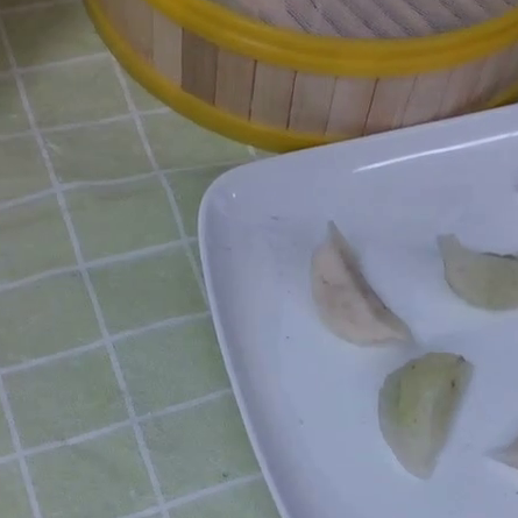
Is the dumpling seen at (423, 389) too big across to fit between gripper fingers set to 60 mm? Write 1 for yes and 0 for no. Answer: 0
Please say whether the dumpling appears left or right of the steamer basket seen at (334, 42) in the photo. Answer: Right.
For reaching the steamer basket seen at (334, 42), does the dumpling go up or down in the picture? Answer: Up.
